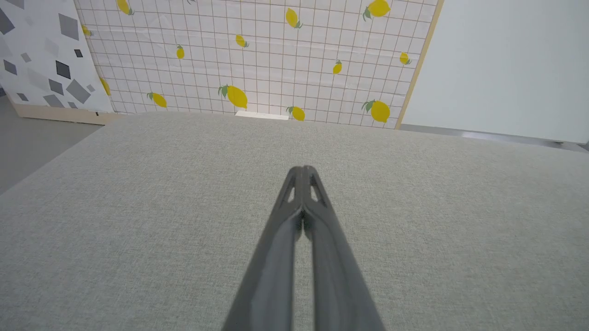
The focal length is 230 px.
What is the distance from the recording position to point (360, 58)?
817 millimetres

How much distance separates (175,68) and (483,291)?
105.1cm

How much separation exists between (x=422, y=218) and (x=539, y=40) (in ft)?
4.08

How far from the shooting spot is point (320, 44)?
0.80m

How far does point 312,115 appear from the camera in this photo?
95.6 centimetres

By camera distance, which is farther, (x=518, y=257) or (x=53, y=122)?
(x=53, y=122)

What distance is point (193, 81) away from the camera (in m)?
0.91

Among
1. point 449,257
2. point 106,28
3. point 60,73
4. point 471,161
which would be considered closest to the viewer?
point 449,257

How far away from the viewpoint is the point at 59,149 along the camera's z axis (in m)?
0.89

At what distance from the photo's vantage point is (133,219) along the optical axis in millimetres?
225

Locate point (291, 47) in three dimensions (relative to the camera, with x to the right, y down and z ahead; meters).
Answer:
(-0.009, -0.401, 0.812)

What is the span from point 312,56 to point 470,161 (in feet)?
2.12

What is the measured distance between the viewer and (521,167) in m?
0.34

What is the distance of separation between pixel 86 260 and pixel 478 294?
0.34 meters

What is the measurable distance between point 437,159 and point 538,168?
0.577 feet

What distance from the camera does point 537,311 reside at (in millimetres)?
169

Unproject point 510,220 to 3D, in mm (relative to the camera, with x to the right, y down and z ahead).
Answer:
(245, 72, 244)

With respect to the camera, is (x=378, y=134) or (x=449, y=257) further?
(x=378, y=134)

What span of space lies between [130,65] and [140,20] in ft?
0.61

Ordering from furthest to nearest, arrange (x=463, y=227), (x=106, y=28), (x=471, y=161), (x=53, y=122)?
(x=53, y=122), (x=106, y=28), (x=471, y=161), (x=463, y=227)

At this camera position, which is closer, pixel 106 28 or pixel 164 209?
pixel 164 209

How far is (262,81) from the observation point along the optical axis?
0.89 metres

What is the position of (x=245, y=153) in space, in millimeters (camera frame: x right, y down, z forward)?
(-70, -6, 324)
